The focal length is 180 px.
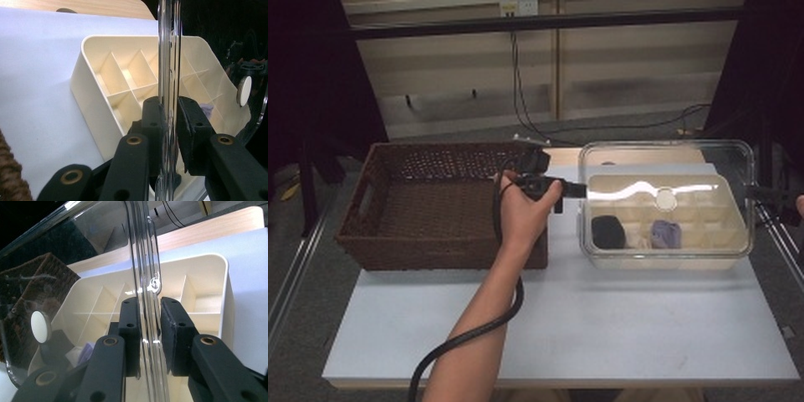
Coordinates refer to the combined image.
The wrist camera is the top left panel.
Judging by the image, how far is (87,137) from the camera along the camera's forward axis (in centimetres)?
23.6

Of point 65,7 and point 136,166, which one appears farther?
point 65,7

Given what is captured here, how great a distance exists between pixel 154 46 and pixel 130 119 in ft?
0.444

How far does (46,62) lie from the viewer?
0.252m

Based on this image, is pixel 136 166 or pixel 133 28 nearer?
pixel 136 166

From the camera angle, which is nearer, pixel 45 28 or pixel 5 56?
pixel 5 56

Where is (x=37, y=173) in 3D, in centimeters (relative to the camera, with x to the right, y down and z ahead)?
(-9.8, 7.5, 19.4)

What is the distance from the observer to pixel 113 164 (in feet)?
0.197

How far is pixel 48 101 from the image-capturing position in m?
0.231

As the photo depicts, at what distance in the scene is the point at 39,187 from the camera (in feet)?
0.624

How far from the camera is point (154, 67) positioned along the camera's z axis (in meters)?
0.347

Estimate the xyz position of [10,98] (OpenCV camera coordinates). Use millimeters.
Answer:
(-135, -2, 212)

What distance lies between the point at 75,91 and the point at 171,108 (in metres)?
0.177

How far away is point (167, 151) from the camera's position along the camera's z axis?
0.090 metres

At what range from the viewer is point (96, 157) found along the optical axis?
23.1 cm

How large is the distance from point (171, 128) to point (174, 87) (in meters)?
0.021

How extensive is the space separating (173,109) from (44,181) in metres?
0.172
